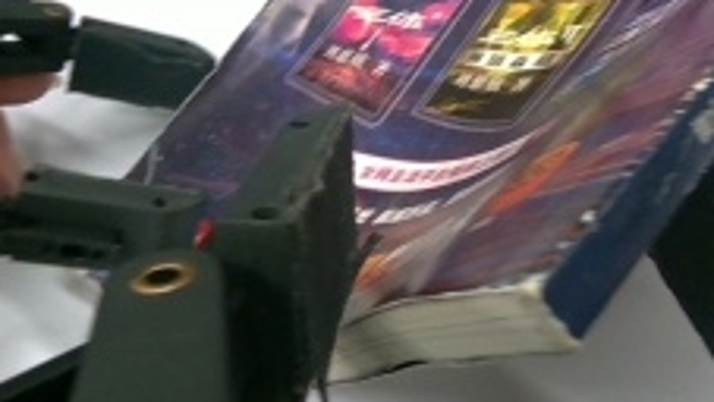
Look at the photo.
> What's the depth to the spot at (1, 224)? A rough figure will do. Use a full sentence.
The camera's distance to the spot at (1, 224) comes out to 0.16 metres.
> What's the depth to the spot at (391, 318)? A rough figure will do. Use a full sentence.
The camera's distance to the spot at (391, 318) comes out to 0.10 metres.
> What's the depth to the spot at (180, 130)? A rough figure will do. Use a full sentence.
The camera's distance to the spot at (180, 130) comes out to 0.21 metres.
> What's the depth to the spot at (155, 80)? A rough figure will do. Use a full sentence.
The camera's distance to the spot at (155, 80) comes out to 0.22 metres.
